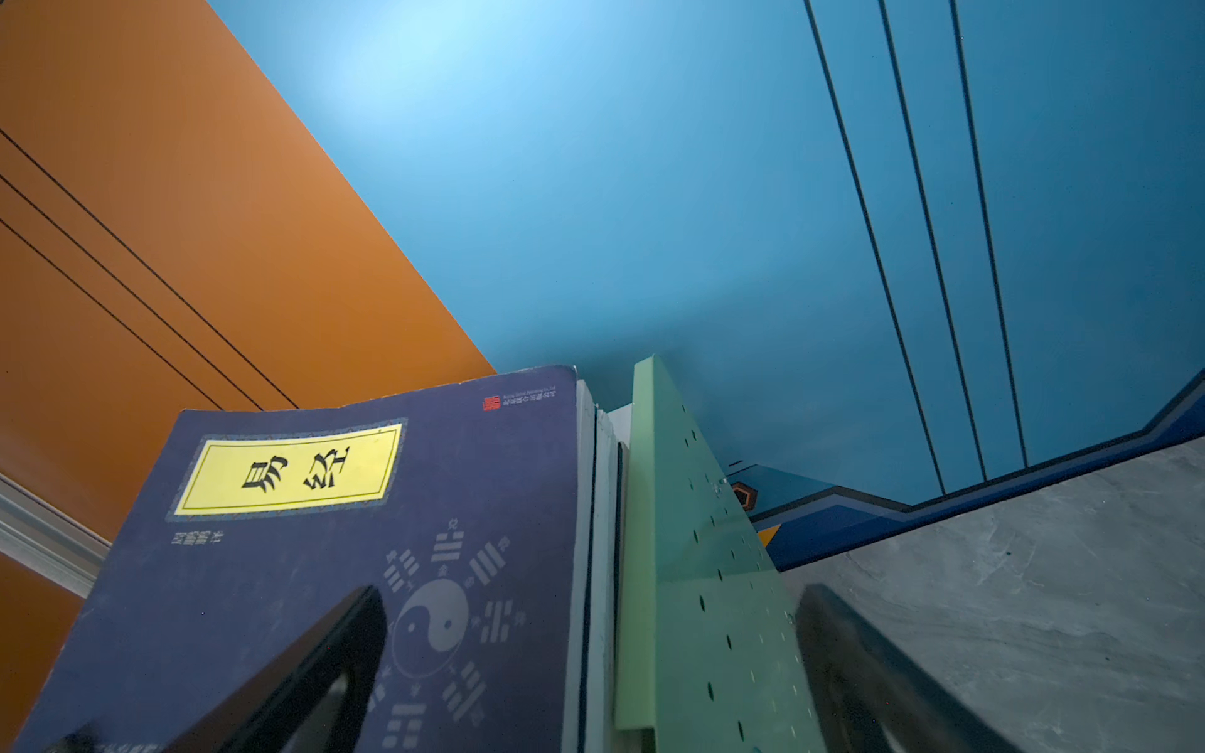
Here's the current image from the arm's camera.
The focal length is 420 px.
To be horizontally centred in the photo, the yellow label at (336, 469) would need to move right.
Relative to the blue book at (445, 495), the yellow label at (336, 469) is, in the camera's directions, 2.1 inches left, 0.3 inches up and 0.6 inches forward.
